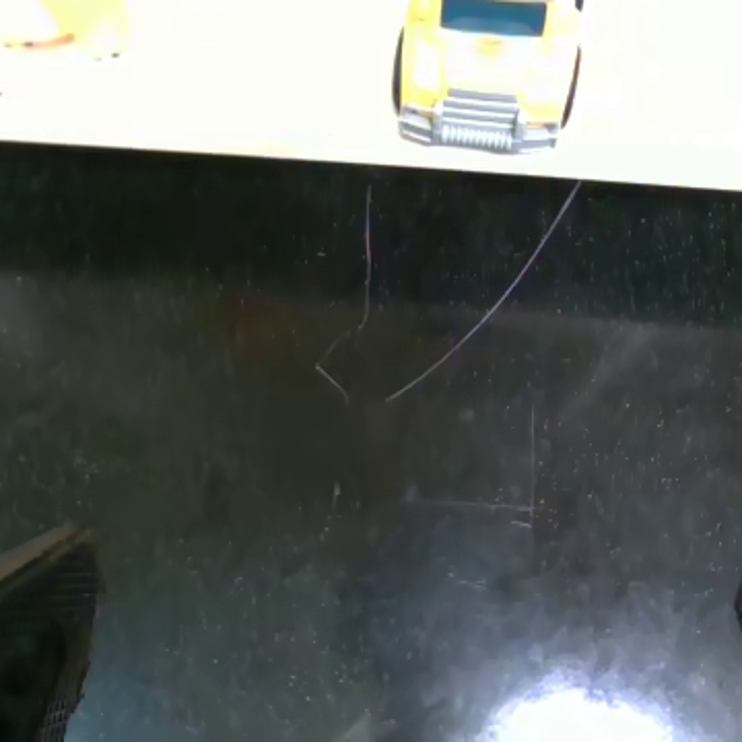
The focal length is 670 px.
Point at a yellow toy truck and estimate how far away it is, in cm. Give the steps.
Location: (489, 73)
Endpoints: (396, 77), (576, 77)
Apparent size = 576 - 396 = 180 px
Physical size ≈ 5.7 cm
Distance from the camera = focal length · physical size / apparent size = 670 · 5.7 / 180 = 21.2 cm
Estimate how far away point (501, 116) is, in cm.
21.6
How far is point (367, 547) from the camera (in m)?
0.304
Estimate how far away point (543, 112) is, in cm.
21.2
